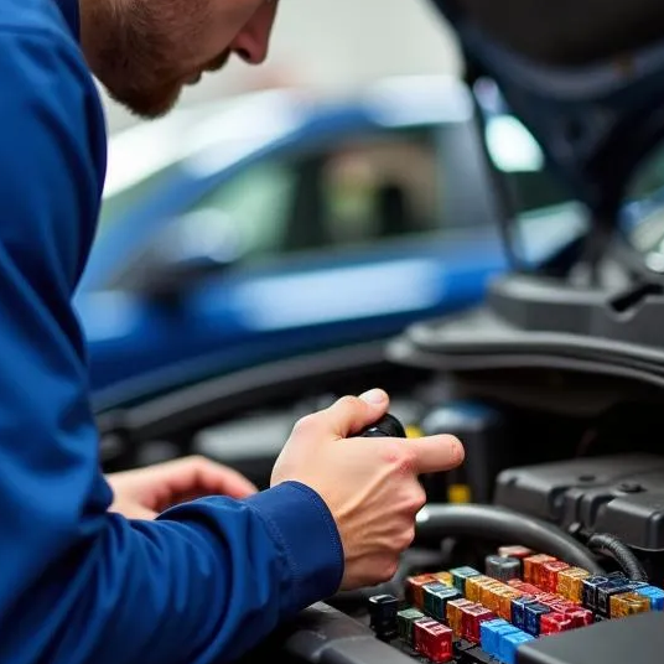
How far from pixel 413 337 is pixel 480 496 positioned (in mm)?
347

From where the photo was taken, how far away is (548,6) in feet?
7.25

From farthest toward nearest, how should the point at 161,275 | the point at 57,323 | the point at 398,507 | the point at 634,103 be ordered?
1. the point at 161,275
2. the point at 634,103
3. the point at 398,507
4. the point at 57,323

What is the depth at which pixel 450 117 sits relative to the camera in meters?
4.36

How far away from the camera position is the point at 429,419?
1959 mm

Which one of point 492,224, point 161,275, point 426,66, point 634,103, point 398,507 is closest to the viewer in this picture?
point 398,507

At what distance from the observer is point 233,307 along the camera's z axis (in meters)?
3.73

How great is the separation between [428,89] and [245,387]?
2483 mm

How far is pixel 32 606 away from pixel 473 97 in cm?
167

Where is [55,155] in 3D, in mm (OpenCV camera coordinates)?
(-221, -141, 1010)

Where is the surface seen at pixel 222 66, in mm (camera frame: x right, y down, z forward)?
(-135, -328, 1559)

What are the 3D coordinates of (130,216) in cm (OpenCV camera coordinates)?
(-62, -35, 389)

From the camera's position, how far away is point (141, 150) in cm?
432

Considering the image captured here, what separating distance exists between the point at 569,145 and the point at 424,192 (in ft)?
6.04

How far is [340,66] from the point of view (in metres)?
11.7

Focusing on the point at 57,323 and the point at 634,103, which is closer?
the point at 57,323

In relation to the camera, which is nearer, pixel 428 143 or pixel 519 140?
pixel 519 140

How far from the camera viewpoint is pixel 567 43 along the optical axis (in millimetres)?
2253

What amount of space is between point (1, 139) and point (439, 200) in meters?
3.34

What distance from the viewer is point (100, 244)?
3.80 m

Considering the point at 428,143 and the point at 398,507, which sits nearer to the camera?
the point at 398,507

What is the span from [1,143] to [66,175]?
0.23 feet

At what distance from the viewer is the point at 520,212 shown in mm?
2611
